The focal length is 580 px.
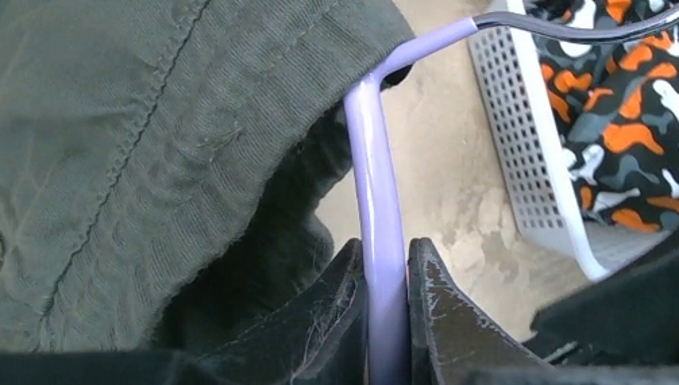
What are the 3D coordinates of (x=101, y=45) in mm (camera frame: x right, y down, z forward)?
(-60, -38, 156)

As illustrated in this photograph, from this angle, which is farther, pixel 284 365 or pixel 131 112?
pixel 131 112

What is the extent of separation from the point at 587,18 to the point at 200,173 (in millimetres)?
403

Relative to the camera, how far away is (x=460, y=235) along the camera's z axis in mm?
475

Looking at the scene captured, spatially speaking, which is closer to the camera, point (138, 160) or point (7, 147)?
point (138, 160)

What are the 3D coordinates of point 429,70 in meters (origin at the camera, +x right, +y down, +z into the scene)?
(0.077, -0.103, 0.481)

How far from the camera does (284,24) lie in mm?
127

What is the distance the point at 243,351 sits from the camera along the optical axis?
0.262 feet

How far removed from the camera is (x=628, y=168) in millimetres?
408

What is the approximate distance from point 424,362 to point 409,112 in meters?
0.405

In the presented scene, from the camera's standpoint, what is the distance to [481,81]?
0.486m

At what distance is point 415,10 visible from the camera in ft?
1.585

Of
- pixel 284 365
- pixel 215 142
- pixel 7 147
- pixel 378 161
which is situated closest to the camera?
pixel 284 365

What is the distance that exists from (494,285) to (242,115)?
0.393 metres

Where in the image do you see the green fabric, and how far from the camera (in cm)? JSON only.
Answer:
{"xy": [141, 53], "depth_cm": 14.9}

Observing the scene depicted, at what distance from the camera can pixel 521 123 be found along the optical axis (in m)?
0.433

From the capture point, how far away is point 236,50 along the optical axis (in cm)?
13.2

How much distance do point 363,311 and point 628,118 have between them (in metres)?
0.363
